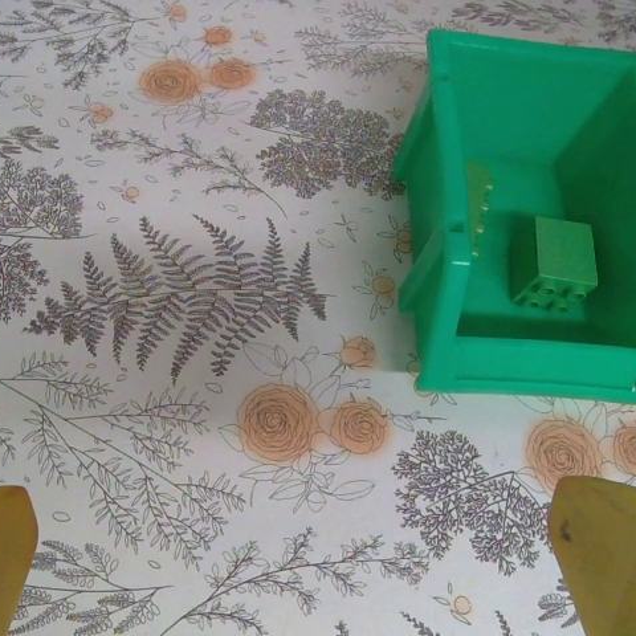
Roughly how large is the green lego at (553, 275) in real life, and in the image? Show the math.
True size ~ 5.0 cm
Edge pixels: (553, 219), (553, 310)
Size in the image = 310 - 219 = 91 px
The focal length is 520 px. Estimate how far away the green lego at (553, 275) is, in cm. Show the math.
Distance from the camera = focal length * true size / size in the image = 520 * 5.0 / 91 = 28.6 cm
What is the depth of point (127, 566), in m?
0.226
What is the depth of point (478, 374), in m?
0.240
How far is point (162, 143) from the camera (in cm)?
32.3
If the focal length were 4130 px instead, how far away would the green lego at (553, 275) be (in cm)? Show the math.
Distance from the camera = focal length * true size / size in the image = 4130 * 5.0 / 91 = 226.9 cm
